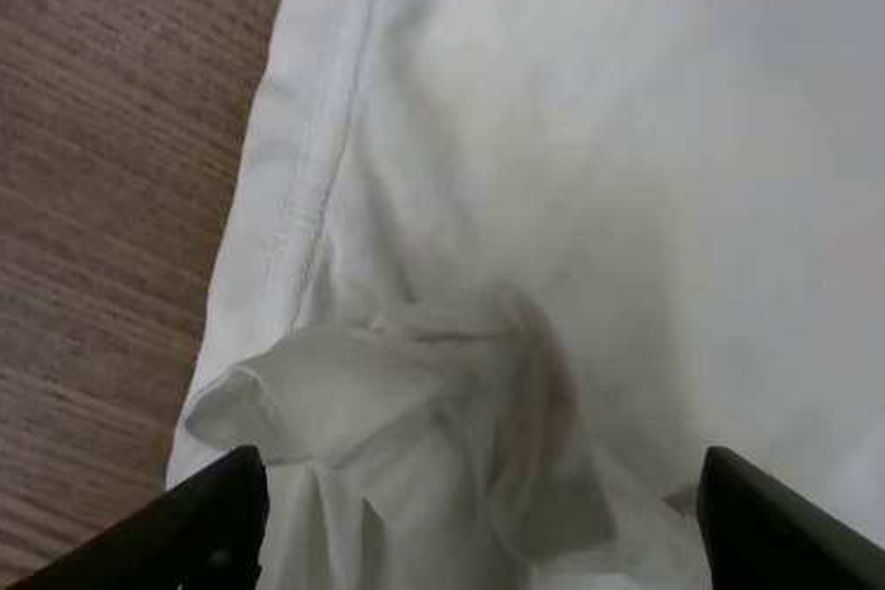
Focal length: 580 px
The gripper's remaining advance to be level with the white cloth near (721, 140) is 82 millimeters.
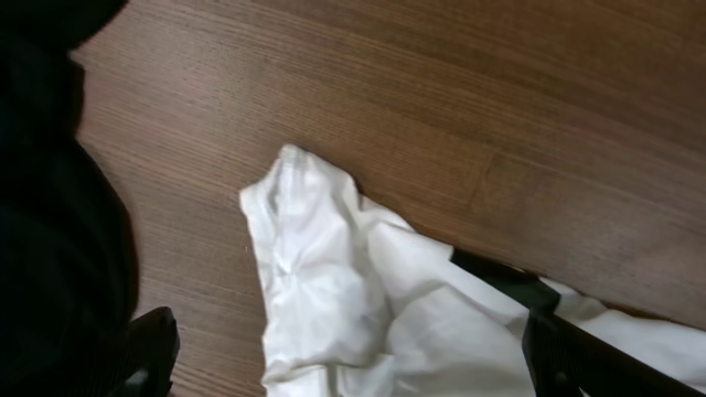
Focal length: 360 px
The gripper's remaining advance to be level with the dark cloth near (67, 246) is 122 millimeters.
